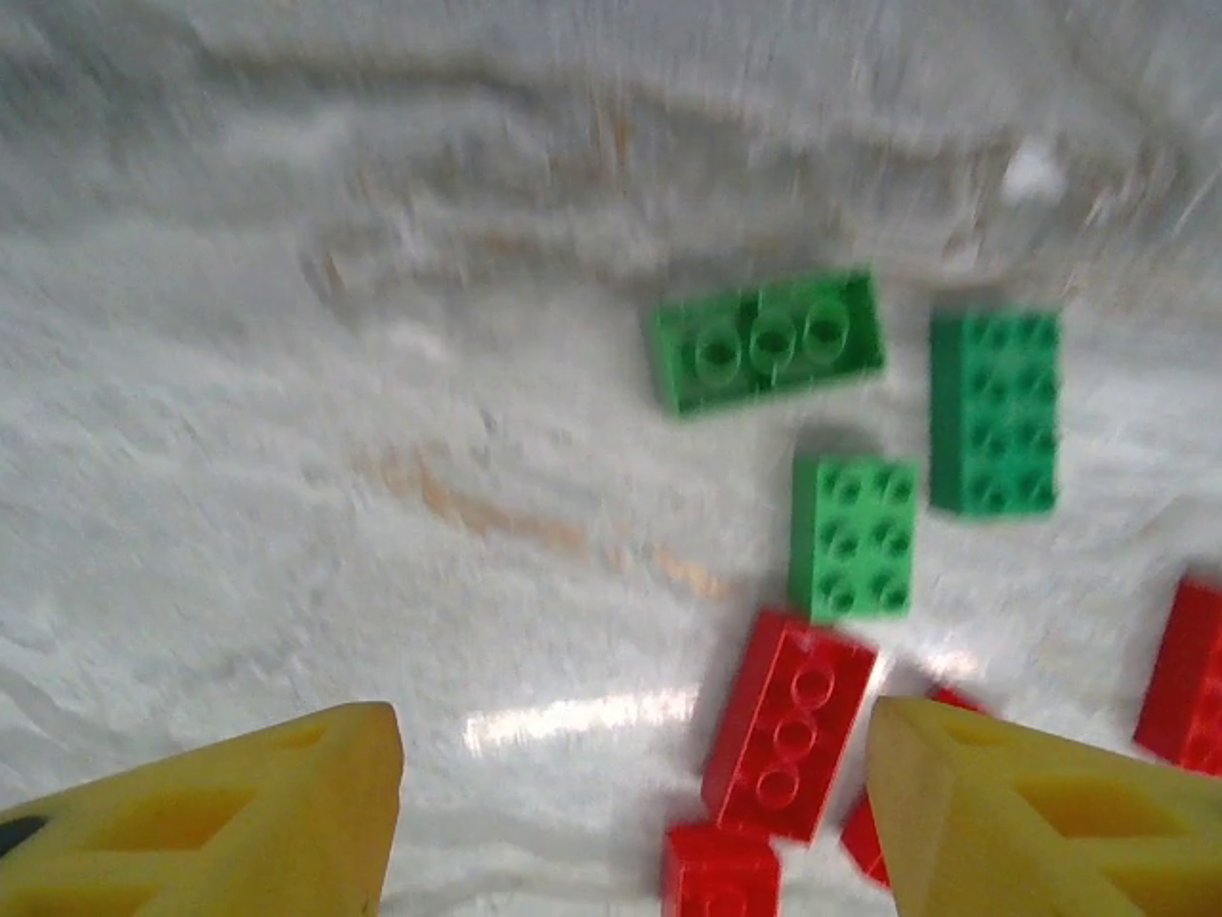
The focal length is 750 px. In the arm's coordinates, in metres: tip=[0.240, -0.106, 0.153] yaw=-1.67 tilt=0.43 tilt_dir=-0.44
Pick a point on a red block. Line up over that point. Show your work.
Red block: at (791, 711)
Where the gripper would land: (562, 556)
Offset right in the picture: about 0.067 m
Offset up in the picture: about -0.045 m
Picture right, in the arm's axes = (cos(yaw), sin(yaw)) = (cos(-1.67), sin(-1.67)) = (-0.099, -0.995)
Picture up, in the arm's axes = (-sin(yaw), cos(yaw)) = (0.995, -0.099)
Move = offset right * picture right + offset up * picture up = 0.067 * (-0.099, -0.995) + (-0.045) * (0.995, -0.099) = (-0.051, -0.062) m
New position = tip + move = (0.240, -0.106) + (-0.051, -0.062) = (0.189, -0.168) m
Length of the move = sqrt((-0.051)^2 + (-0.062)^2) = 0.080 m
Already lined up (within 0.02 m)? 0.080 >= 0.02, so no
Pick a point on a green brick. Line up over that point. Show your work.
Green brick: at (854, 505)
Where the gripper would land: (562, 556)
Offset right in the picture: about 0.085 m
Offset up in the picture: about 0.016 m
Picture right, in the arm's axes = (cos(yaw), sin(yaw)) = (cos(-1.67), sin(-1.67)) = (-0.099, -0.995)
Picture up, in the arm's axes = (-sin(yaw), cos(yaw)) = (0.995, -0.099)
Move = offset right * picture right + offset up * picture up = 0.085 * (-0.099, -0.995) + 0.016 * (0.995, -0.099) = (0.008, -0.086) m
New position = tip + move = (0.240, -0.106) + (0.008, -0.086) = (0.248, -0.192) m
Length of the move = sqrt(0.008^2 + (-0.086)^2) = 0.086 m
Already lined up (within 0.02 m)? 0.086 >= 0.02, so no
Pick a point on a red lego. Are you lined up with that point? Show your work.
Red lego: at (1177, 725)
Where the gripper would land: (562, 556)
Offset right in the picture: about 0.207 m
Offset up in the picture: about -0.062 m
Picture right, in the arm's axes = (cos(yaw), sin(yaw)) = (cos(-1.67), sin(-1.67)) = (-0.099, -0.995)
Picture up, in the arm's axes = (-sin(yaw), cos(yaw)) = (0.995, -0.099)
Move = offset right * picture right + offset up * picture up = 0.207 * (-0.099, -0.995) + (-0.062) * (0.995, -0.099) = (-0.082, -0.200) m
New position = tip + move = (0.240, -0.106) + (-0.082, -0.200) = (0.158, -0.306) m
Length of the move = sqrt((-0.082)^2 + (-0.200)^2) = 0.216 m
Lined up (within 0.02 m)? 0.216 >= 0.02, so no
